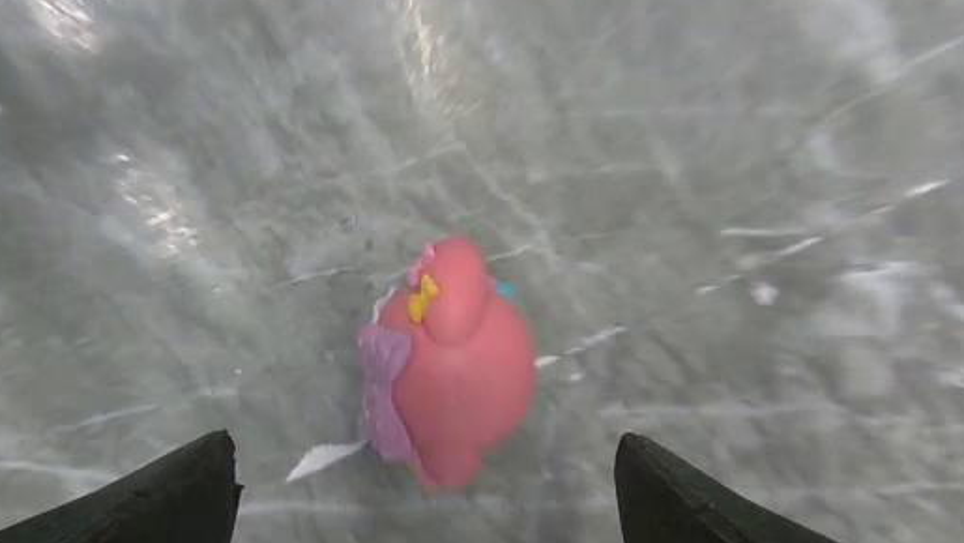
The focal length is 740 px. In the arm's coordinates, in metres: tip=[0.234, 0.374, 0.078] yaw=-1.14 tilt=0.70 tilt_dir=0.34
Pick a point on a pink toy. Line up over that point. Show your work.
Pink toy: at (446, 354)
Where the gripper would land: (422, 436)
Error right in the picture ≈ 0.005 m
Error up in the picture ≈ 0.018 m
Picture right, in the arm's axes = (cos(yaw), sin(yaw)) = (cos(-1.14), sin(-1.14)) = (0.418, -0.909)
Picture up, in the arm's axes = (-sin(yaw), cos(yaw)) = (0.909, 0.418)
Move = error right · picture right + error up · picture up = 0.005 · (0.418, -0.909) + 0.018 · (0.909, 0.418) = (0.018, 0.003) m
Goal = tip + move = (0.234, 0.374) + (0.018, 0.003) = (0.252, 0.377) m
Length of the move = √(0.018² + 0.003²) = 0.018 m
Lined up to begin with (within 0.02 m)? 0.018 < 0.02, so yes
